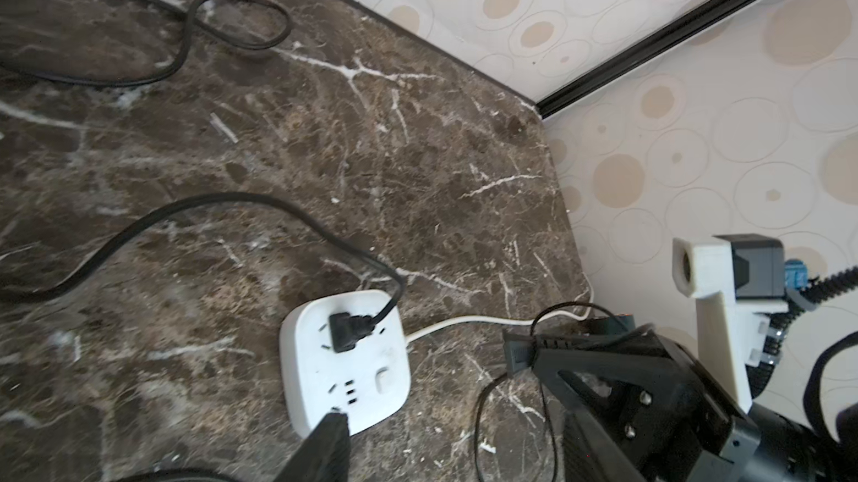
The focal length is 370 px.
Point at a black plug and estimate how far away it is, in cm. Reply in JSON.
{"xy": [350, 327], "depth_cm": 28.5}
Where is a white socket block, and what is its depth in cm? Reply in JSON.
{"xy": [357, 382], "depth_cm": 28.6}
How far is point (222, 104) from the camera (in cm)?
30.1
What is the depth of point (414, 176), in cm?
44.7
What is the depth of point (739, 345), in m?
0.202
